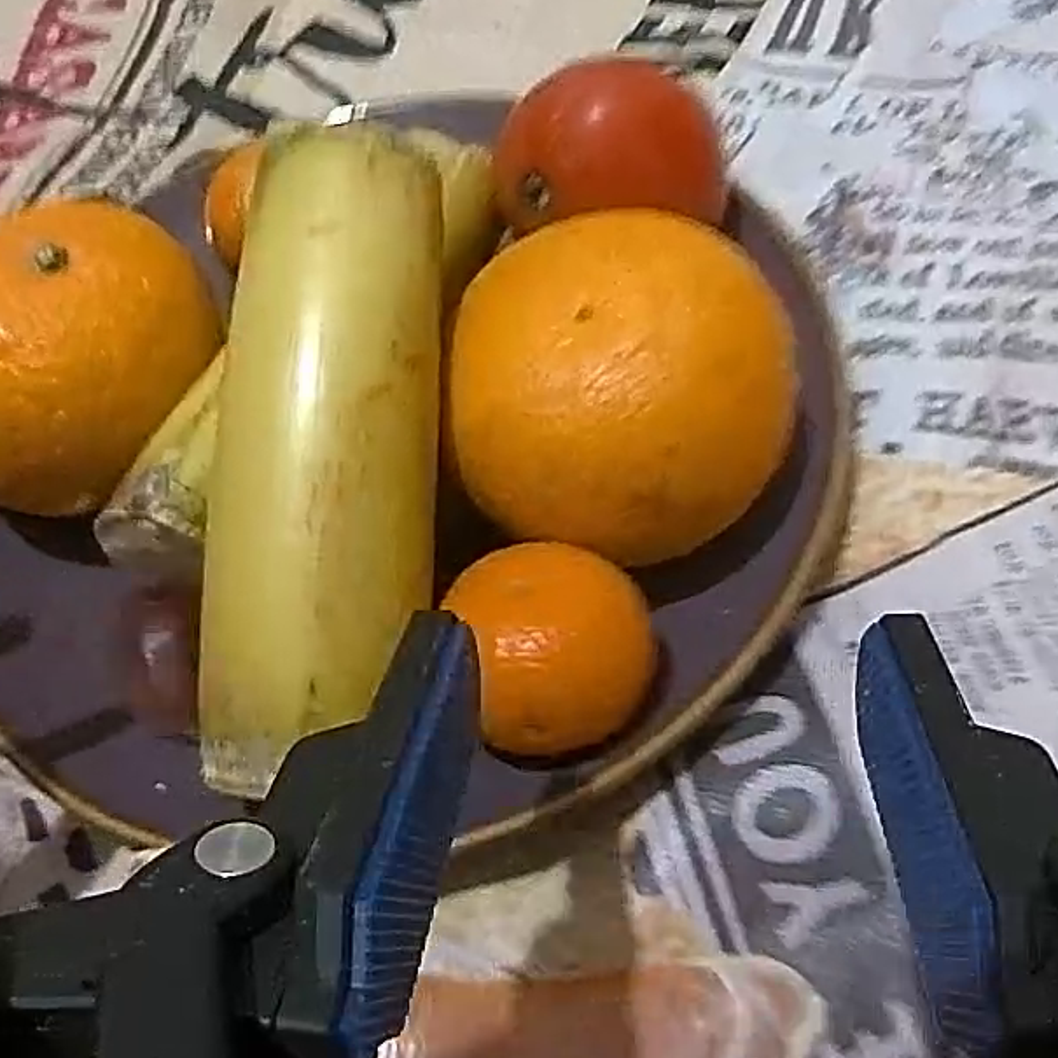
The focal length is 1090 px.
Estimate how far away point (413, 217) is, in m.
0.17
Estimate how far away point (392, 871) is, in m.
0.08
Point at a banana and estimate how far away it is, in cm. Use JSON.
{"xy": [326, 404], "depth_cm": 15.5}
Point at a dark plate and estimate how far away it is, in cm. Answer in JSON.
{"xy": [55, 674], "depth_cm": 17.8}
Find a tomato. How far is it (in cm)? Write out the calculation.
Location: (607, 137)
Endpoints: (495, 146), (719, 138)
Span in the image = sqrt((719 - 495)**2 + (146 - 138)**2) = 224 px
Actual span ~ 4.5 cm
Distance from the camera = focal length * actual span / span in the image = 1090 * 4.5 / 224 = 21.9 cm
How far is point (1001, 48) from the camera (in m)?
0.30
